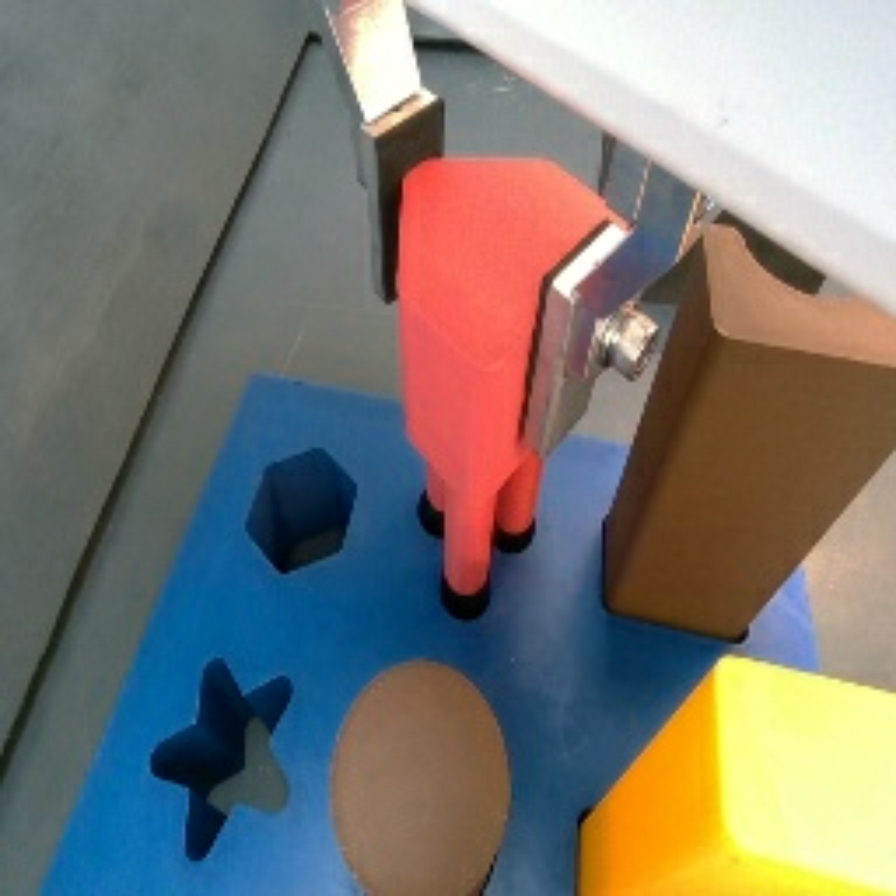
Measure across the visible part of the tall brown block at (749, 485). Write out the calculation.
Actual size ≈ 10.0 cm
Edges: (704, 632), (808, 298)
Size in the image = √((808 - 704)² + (632 - 298)²) = 350 px
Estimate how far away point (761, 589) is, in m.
0.166
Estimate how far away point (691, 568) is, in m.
0.167
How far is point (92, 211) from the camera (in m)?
0.297
